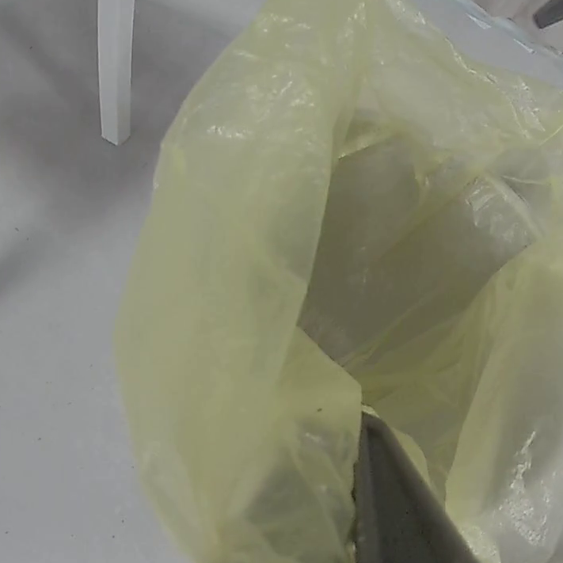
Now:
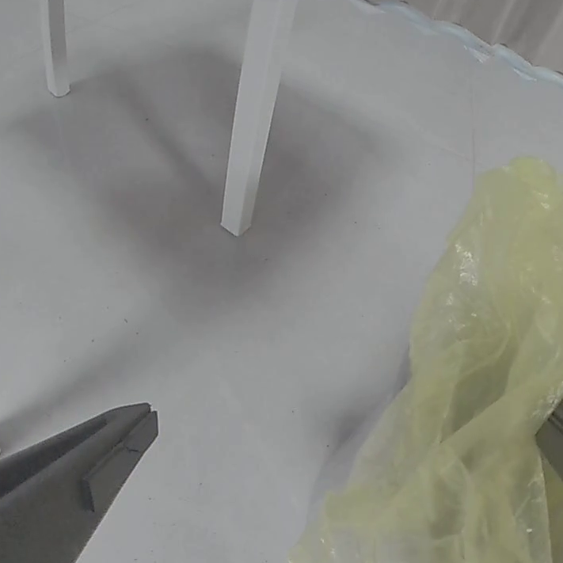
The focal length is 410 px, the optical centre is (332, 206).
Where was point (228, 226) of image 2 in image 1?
[108, 136]
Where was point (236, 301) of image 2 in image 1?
[118, 202]
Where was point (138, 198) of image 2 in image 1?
[25, 120]
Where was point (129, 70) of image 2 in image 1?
[15, 3]
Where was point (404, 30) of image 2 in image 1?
out of view
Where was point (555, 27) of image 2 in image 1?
out of view
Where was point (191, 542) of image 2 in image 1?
[87, 418]
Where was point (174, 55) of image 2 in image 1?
out of view
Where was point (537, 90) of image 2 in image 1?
[432, 6]
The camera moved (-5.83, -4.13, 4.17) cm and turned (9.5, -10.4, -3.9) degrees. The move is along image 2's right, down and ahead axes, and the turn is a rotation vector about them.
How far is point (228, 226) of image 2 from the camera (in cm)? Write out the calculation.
In image 1: (108, 136)
Lens distortion: too large to triangulate
Depth by eye ≈ 45.2 cm
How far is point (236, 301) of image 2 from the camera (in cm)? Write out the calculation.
In image 1: (118, 202)
Lens distortion: too large to triangulate
Depth by eye ≈ 40.2 cm
